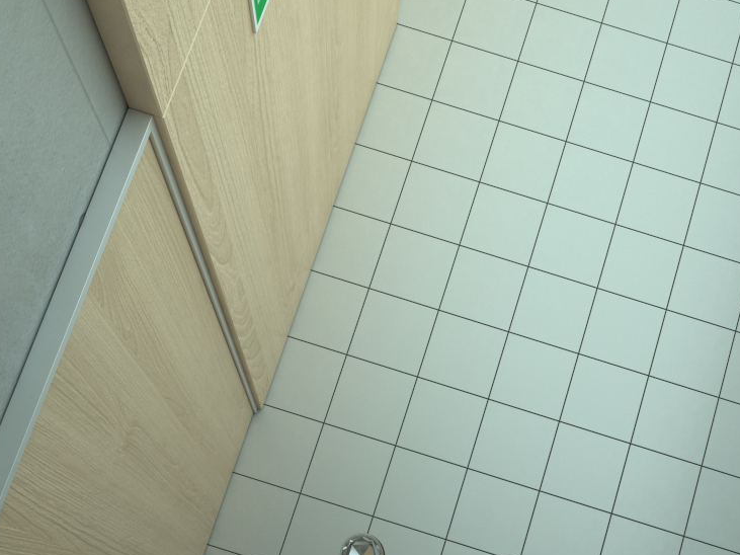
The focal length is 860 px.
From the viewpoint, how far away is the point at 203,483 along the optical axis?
3.09 metres

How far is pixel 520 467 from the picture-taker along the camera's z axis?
3.61 metres

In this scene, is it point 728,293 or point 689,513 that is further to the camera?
point 728,293

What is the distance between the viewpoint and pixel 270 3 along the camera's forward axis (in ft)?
7.77

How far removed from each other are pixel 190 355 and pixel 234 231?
1.22ft

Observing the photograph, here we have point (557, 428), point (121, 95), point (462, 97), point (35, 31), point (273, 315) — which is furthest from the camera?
point (462, 97)

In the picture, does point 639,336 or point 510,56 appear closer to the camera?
point 639,336

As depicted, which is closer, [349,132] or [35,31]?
[35,31]

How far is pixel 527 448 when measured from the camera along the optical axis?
3.64 metres

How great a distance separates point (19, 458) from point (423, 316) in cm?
249

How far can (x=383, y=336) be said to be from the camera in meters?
3.83

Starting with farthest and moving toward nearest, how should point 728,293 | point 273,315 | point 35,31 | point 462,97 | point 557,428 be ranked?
point 462,97, point 728,293, point 557,428, point 273,315, point 35,31

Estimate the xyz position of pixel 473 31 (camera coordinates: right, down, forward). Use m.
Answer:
(0.49, -1.10, 4.48)

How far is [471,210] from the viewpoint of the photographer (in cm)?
410

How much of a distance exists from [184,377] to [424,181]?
1.94 metres

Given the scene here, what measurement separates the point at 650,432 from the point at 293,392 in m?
1.56

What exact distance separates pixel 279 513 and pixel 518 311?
1.38 m

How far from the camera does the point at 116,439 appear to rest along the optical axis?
206 cm

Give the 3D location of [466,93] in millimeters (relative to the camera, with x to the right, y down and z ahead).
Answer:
(446, -813, 4340)

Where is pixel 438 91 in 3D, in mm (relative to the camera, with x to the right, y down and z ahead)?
(320, -821, 4341)

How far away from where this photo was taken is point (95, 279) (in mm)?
1745

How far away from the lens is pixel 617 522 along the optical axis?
11.5 feet

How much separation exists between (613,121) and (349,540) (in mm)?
2309
